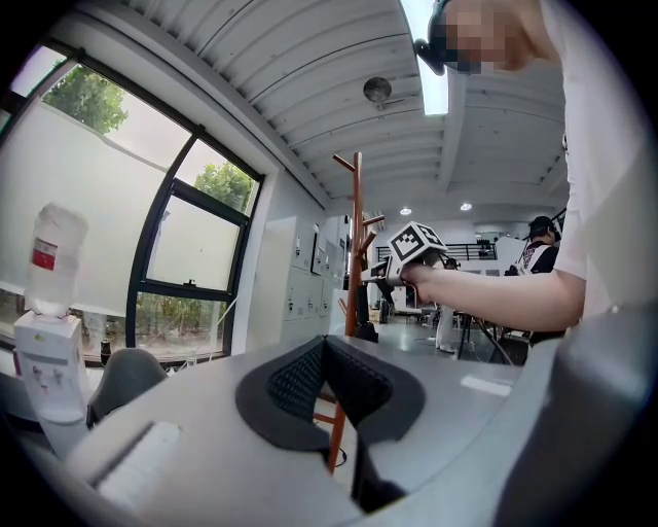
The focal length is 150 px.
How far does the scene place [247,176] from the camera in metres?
1.64

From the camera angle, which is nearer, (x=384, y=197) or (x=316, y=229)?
(x=316, y=229)

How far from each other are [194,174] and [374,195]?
2457 mm

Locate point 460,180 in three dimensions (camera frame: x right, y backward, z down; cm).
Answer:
(204.3, -180.4, -125.0)

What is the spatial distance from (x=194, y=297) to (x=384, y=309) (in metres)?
6.94

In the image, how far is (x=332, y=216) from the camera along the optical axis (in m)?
2.93

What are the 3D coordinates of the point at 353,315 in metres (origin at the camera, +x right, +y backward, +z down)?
(0.068, -0.398, 0.144)

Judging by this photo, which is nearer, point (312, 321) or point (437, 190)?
point (312, 321)

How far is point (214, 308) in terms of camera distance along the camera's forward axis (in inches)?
52.09

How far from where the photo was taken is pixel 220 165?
130.1cm

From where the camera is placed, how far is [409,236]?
10.12 inches

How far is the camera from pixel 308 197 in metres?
2.37

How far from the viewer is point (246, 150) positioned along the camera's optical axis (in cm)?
137.5

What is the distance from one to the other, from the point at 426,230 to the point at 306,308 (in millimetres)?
1357

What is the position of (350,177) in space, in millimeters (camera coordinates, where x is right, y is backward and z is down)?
(347, -2223, -1303)

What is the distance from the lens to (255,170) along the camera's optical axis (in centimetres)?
168.7

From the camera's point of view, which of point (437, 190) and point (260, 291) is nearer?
point (260, 291)

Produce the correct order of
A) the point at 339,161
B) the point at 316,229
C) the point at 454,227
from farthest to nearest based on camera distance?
the point at 454,227 → the point at 316,229 → the point at 339,161

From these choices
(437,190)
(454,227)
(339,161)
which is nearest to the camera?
(339,161)

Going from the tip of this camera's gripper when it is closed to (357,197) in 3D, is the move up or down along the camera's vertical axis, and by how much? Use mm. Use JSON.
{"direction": "up", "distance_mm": 260}

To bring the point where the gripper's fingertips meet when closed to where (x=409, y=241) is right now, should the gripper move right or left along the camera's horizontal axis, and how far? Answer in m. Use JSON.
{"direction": "right", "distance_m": 0.137}

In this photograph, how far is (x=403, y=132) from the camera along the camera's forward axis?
51.89 inches

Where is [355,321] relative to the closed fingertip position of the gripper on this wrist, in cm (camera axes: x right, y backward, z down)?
(6.5, -28.4, 10.7)

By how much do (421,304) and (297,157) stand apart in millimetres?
2256

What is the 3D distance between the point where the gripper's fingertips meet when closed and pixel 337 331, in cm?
208.9

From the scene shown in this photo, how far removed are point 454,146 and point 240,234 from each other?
2.55m

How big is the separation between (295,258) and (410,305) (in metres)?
1.13
